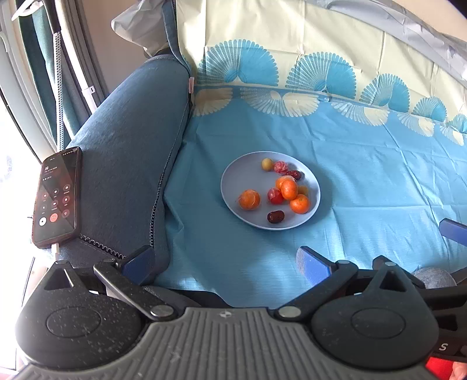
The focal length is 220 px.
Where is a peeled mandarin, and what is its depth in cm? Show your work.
Pixel: (249, 199)
Opposite edges: (238, 199), (260, 199)
Apparent span = 260 − 238 = 22 px
Physical span ≈ 4.2 cm
Distance from the camera = focal length × physical span ÷ apparent span = 220 × 4.2 ÷ 22 = 42.0 cm
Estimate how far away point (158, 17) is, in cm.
50.9
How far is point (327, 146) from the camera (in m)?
0.530
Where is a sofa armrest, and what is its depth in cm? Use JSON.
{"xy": [127, 163], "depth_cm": 32.1}
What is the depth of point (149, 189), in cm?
36.1
